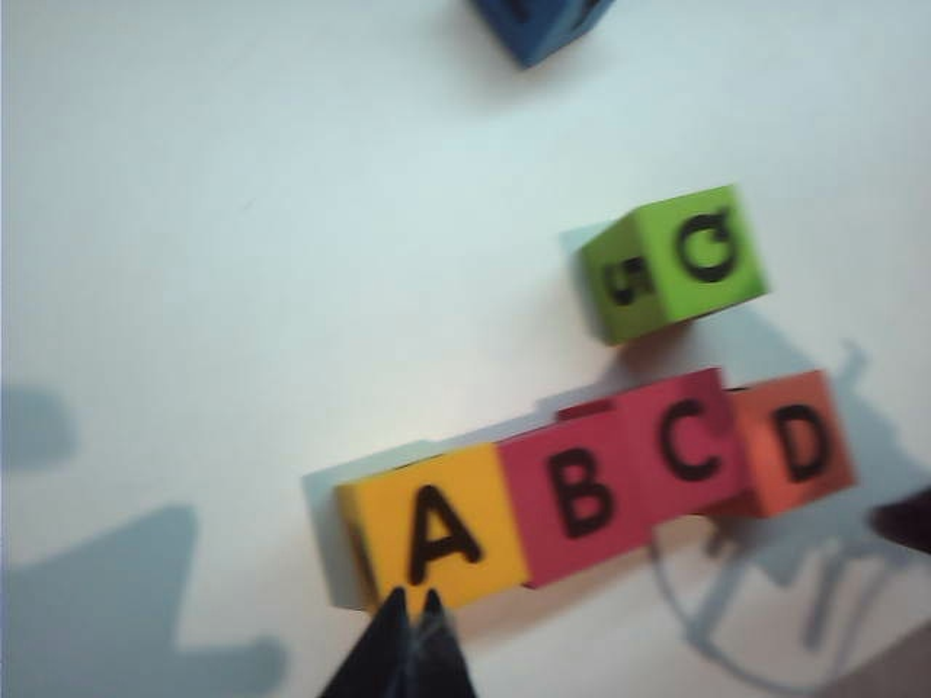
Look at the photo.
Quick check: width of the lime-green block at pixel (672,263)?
4.9cm
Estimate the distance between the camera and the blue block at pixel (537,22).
29.1cm
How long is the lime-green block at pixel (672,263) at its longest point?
7.6cm
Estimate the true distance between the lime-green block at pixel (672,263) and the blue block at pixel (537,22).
12.3cm
